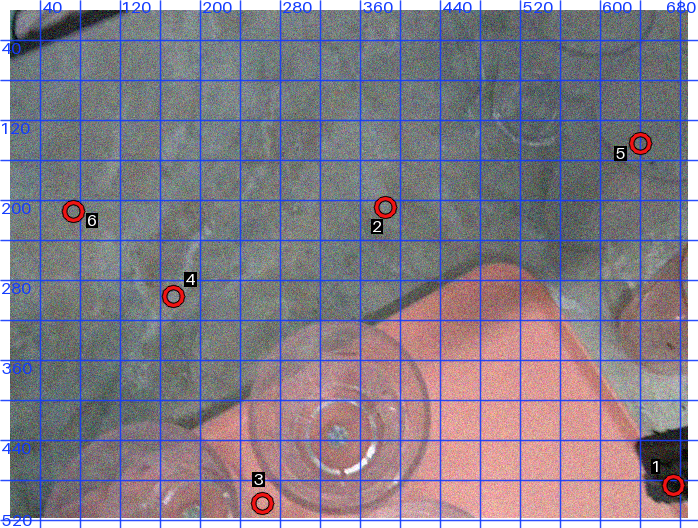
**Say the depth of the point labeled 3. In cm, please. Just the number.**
28.2

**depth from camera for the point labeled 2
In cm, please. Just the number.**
36.7

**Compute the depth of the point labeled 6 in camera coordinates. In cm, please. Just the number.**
36.1

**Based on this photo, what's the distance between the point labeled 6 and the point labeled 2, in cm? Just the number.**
22.4

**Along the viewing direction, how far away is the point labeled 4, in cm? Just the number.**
33.7

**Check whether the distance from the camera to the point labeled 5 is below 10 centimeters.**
no

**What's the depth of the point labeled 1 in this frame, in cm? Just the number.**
15.6

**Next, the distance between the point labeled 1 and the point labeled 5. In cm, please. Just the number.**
18.1

